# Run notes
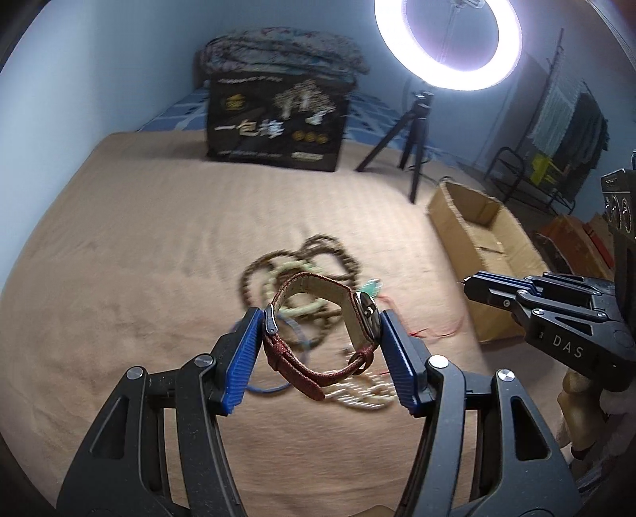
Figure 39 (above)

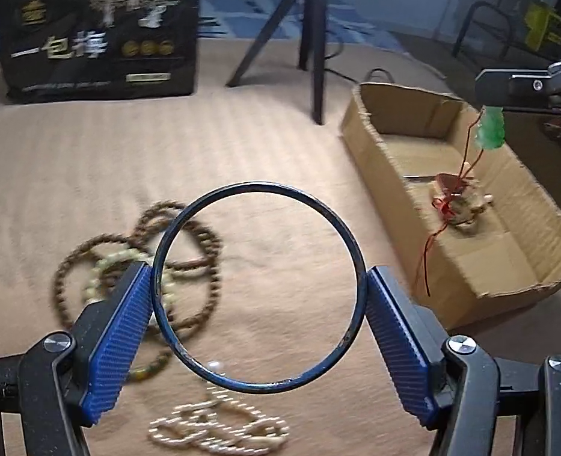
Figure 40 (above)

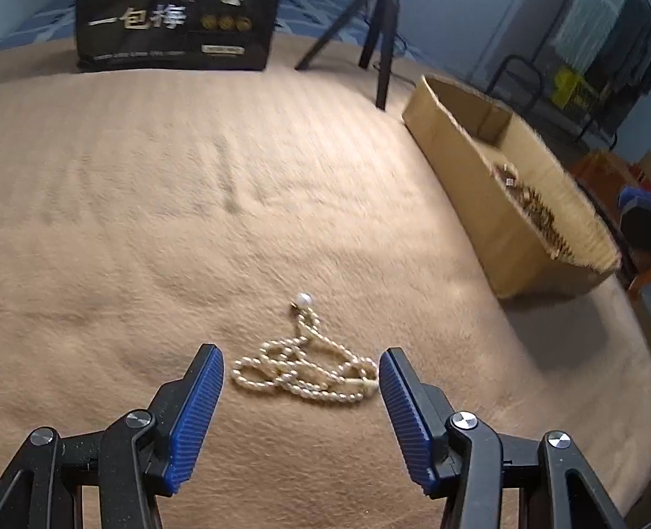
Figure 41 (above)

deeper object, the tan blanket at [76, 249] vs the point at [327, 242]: the point at [327, 242]
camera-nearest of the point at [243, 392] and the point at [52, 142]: the point at [243, 392]
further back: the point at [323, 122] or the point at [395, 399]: the point at [323, 122]
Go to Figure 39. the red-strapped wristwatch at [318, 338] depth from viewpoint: 207 mm
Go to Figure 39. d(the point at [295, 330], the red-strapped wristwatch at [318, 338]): 22 mm
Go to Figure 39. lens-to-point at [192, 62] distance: 700 mm
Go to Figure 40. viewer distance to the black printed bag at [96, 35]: 325 mm
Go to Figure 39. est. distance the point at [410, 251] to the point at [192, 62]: 1098 mm
